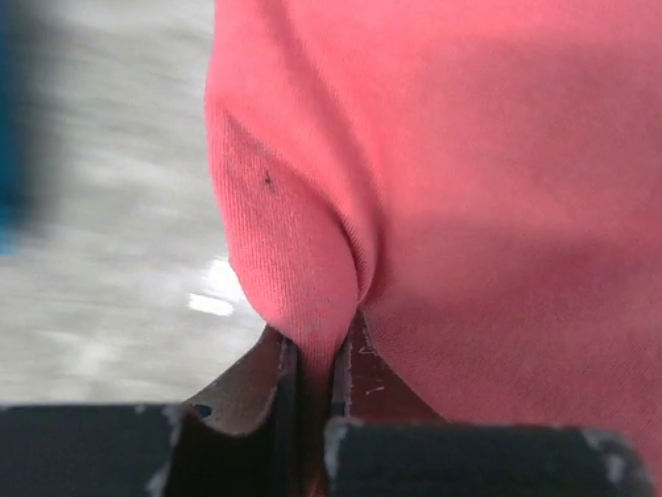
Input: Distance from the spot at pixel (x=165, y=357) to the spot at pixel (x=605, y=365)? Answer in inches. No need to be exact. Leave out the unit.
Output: 6
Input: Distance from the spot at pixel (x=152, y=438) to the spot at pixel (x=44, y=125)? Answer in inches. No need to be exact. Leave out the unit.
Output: 7
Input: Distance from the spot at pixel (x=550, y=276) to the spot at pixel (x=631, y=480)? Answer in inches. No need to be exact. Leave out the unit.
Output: 5
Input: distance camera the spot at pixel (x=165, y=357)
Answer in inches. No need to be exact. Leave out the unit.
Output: 7
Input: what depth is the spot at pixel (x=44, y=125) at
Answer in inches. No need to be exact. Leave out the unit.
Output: 7
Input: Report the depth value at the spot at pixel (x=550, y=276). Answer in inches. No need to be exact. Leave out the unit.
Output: 6
